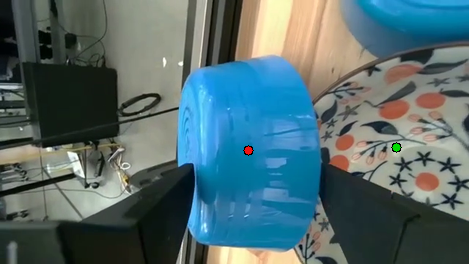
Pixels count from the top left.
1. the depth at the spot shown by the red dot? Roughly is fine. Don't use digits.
Nine centimetres
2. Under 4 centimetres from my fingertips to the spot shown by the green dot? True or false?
False
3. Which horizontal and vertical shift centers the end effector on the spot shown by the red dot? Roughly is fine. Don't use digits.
Left by one centimetre / up by two centimetres
